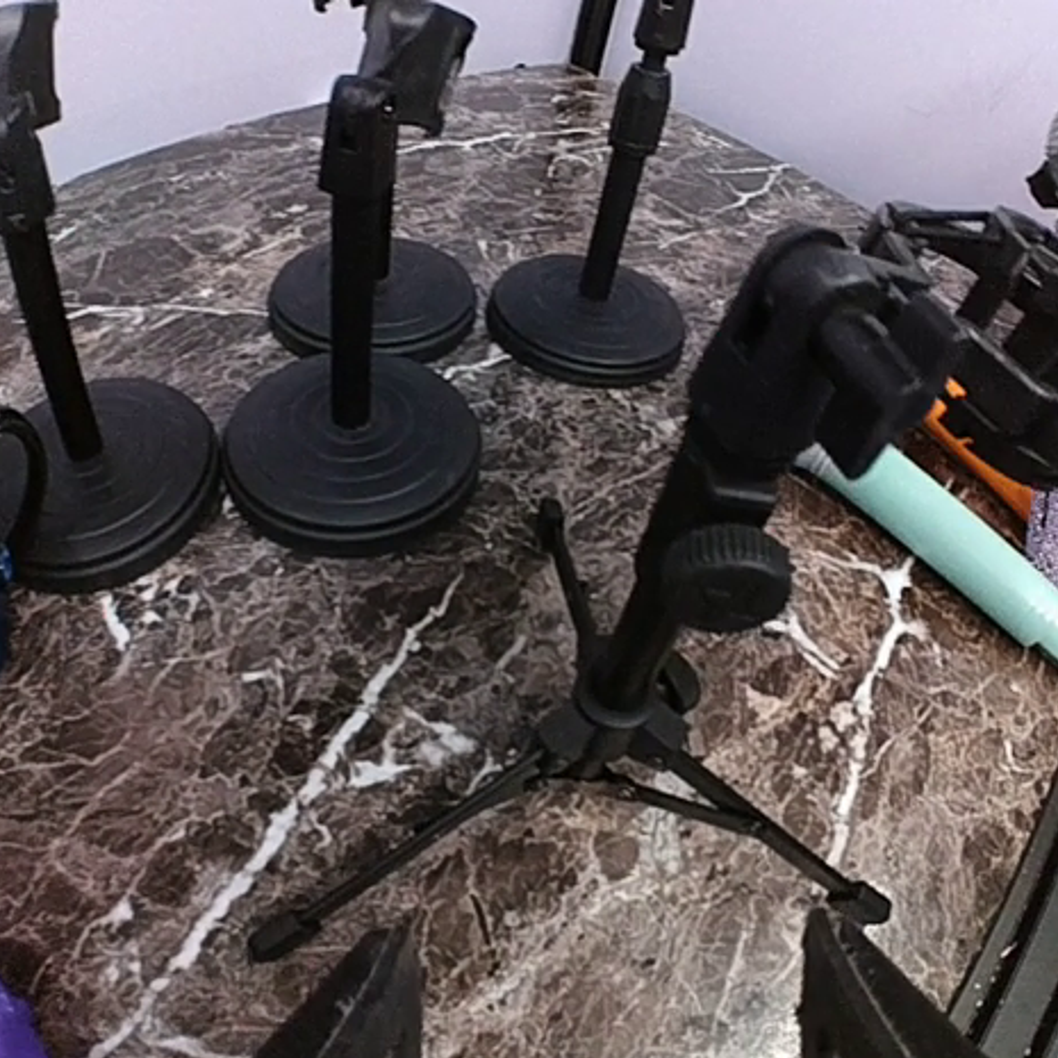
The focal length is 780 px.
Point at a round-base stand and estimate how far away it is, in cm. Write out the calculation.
Pixel: (574, 340)
Endpoints: (489, 299), (682, 345)
Apparent size = sqrt((682 - 489)^2 + (345 - 299)^2) = 198 px
Real size ≈ 10.4 cm
Distance from the camera = focal length * real size / apparent size = 780 * 10.4 / 198 = 41.0 cm
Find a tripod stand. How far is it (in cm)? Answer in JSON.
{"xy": [831, 351], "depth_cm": 10.3}
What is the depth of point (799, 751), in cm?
27.8
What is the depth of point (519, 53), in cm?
74.6
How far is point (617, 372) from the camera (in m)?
0.382
